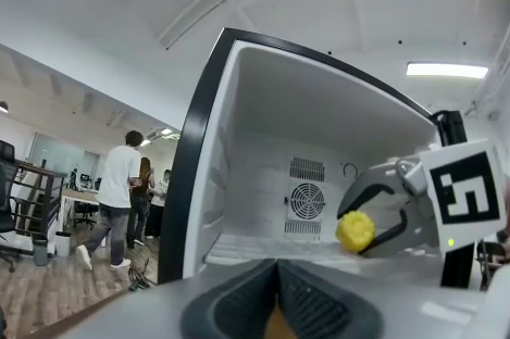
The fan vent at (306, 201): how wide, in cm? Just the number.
8
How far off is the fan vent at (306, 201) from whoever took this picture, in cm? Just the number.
37
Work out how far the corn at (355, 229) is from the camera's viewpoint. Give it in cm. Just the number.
19
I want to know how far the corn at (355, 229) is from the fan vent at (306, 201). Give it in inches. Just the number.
7
